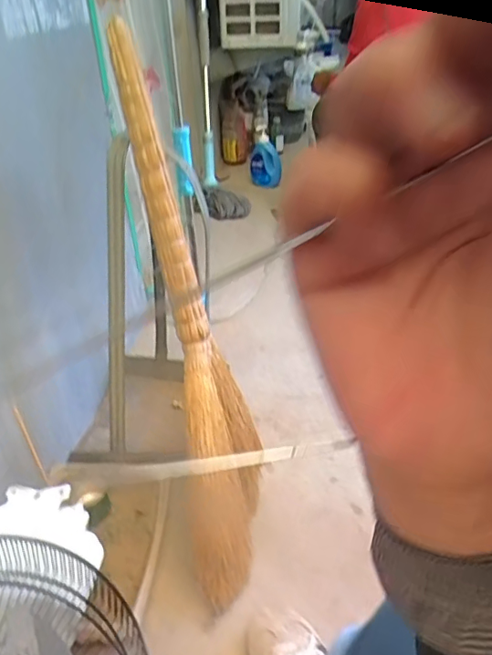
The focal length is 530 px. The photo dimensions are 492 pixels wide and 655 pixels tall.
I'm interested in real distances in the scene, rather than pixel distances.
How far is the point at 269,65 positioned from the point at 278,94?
0.751 feet

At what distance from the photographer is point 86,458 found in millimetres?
950

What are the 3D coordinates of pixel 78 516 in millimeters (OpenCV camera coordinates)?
(-186, 210, 584)

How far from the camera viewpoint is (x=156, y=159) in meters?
0.716

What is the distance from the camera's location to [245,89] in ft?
8.069

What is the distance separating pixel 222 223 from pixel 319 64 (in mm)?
1014

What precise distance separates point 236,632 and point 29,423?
18.09 inches

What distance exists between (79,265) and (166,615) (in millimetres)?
656

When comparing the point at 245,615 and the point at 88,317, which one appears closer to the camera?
the point at 245,615

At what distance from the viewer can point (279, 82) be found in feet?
8.004

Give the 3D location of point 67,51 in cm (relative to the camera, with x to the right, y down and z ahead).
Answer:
(-32.7, -50.4, 96.1)

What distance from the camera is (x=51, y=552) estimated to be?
0.480 meters

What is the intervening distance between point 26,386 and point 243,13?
1534 mm

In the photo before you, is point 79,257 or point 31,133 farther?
point 79,257

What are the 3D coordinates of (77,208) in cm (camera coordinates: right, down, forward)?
(-33.4, -23.6, 104.1)

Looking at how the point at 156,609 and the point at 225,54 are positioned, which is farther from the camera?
the point at 225,54

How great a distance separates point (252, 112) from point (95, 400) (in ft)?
6.093

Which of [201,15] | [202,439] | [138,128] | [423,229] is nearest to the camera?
[423,229]

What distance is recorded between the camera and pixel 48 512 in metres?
0.583

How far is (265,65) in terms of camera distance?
230.6 cm

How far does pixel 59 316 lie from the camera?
1.011 meters

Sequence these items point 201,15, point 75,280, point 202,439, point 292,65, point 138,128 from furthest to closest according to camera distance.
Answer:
1. point 292,65
2. point 201,15
3. point 75,280
4. point 202,439
5. point 138,128

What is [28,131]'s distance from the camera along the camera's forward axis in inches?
34.80
